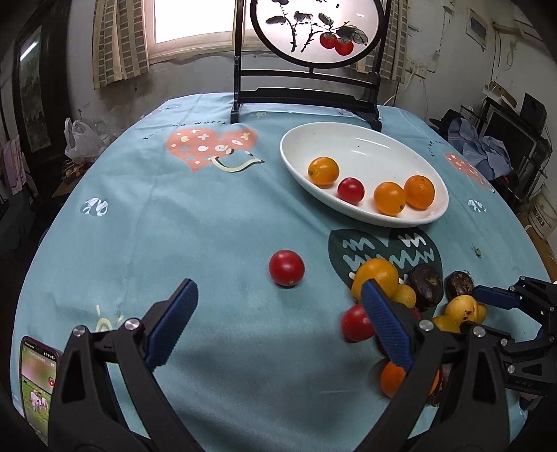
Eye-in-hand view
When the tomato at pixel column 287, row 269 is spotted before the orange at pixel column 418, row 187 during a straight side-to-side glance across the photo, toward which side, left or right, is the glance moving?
right
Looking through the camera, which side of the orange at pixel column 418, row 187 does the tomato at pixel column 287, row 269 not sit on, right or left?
right
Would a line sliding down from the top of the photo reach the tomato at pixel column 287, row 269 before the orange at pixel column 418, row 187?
no
